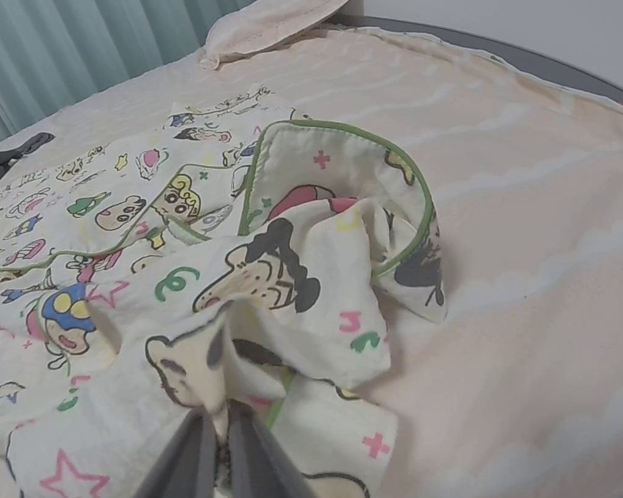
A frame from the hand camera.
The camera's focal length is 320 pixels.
depth reading for the spot at [471, 64] (centimeters)	34.7
closer to viewer the spot at [92, 56] vs the spot at [32, 377]	spot at [32, 377]
distance camera to the spot at [328, 453] (centimeters)	9.8
the spot at [433, 306] z-depth (centimeters)	14.0
